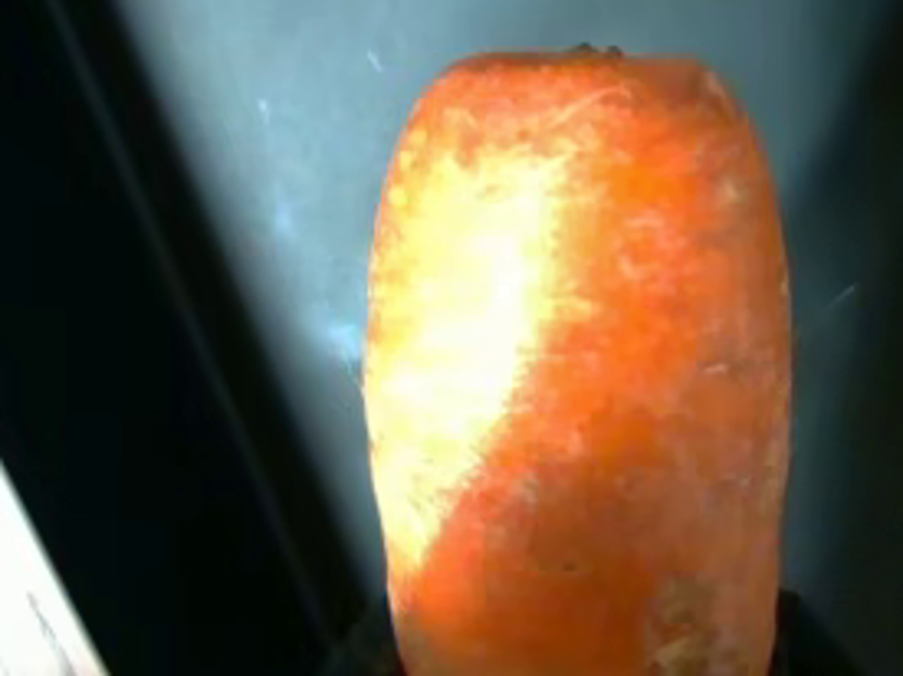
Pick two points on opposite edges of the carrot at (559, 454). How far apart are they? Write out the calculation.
True span: about 2.9 cm
Edges: (369, 454), (789, 454)
Span in the image = 789 - 369 = 420 px
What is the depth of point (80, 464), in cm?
14.6
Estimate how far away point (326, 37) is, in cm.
15.5
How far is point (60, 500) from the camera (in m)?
0.14
